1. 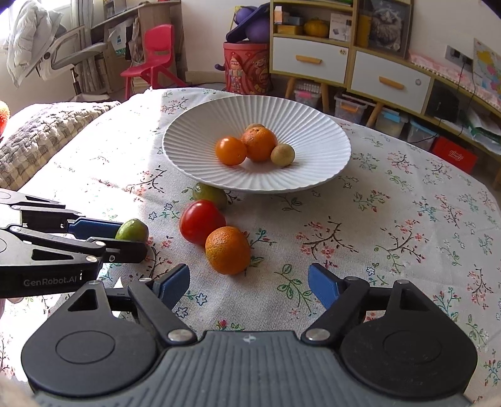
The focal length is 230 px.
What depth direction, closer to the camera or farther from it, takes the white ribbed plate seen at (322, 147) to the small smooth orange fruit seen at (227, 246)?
closer

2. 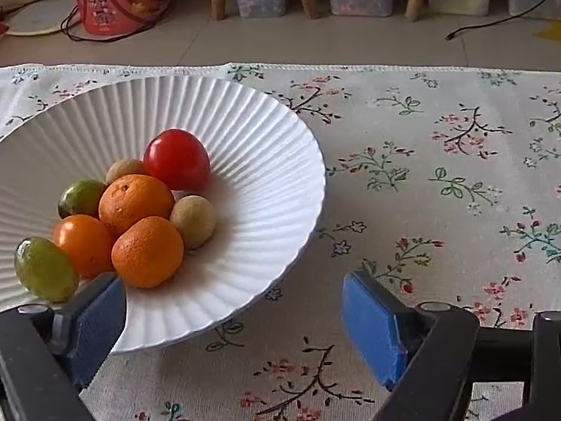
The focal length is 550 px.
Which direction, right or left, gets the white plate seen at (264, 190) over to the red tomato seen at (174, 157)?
left

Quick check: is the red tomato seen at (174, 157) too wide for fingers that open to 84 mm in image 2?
no

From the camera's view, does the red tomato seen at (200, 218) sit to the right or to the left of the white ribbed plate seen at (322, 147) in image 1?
left

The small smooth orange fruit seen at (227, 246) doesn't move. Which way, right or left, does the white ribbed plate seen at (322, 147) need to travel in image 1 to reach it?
left

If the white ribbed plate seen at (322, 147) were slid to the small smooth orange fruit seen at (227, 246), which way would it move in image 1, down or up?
down

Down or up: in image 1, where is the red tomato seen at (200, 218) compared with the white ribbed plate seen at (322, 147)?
down

